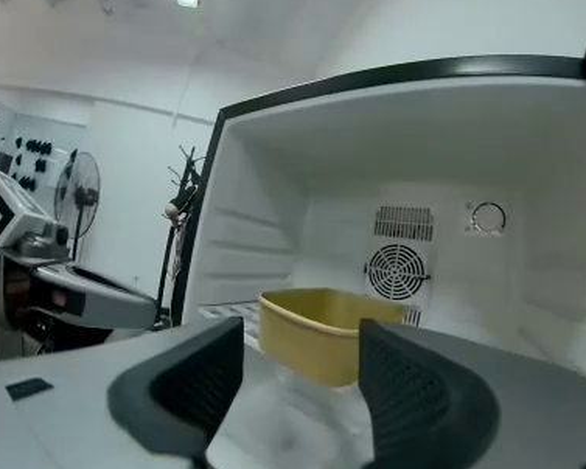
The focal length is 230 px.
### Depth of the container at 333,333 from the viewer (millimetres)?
160 millimetres.

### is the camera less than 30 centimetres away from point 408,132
Yes.

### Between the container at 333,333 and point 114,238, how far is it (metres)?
2.639 metres.

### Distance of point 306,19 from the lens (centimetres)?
165.3 centimetres.

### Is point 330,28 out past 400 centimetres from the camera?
No.

